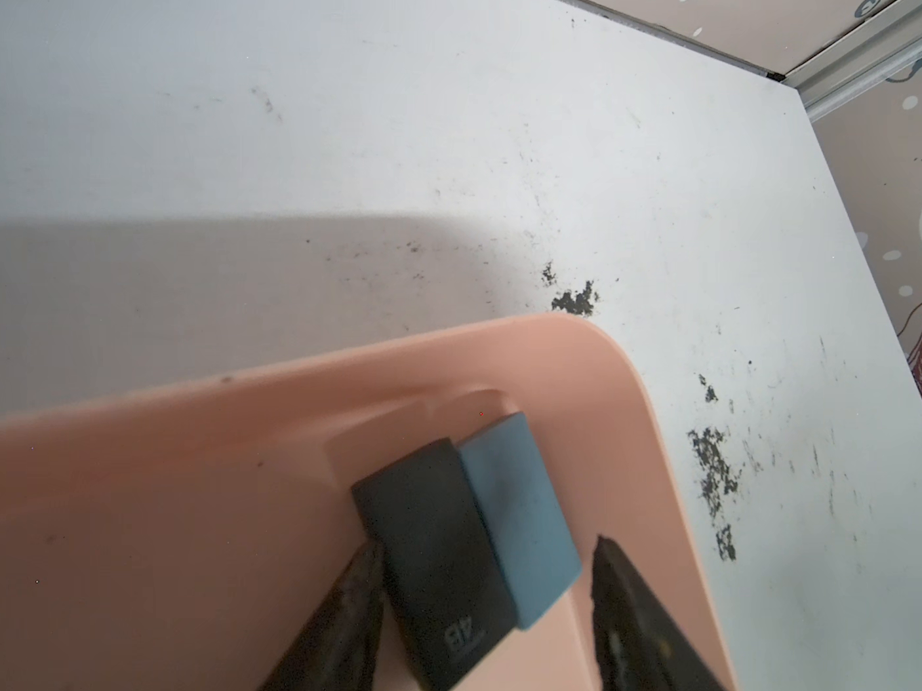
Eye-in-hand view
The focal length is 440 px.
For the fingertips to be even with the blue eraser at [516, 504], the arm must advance 0.018 m.
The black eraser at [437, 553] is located 0.012 m from the end effector's fingertips.
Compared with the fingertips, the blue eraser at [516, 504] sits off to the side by 0.008 m to the right.
